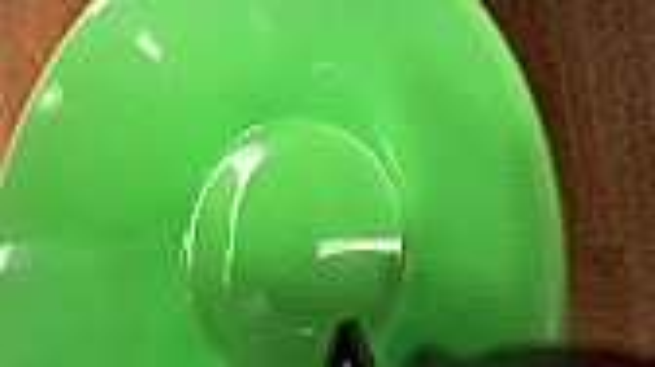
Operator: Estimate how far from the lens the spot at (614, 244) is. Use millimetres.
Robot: Estimated at 104 mm.
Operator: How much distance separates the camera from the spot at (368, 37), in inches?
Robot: About 4.2 in.
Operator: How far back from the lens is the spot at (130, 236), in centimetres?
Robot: That's 19.0 cm.
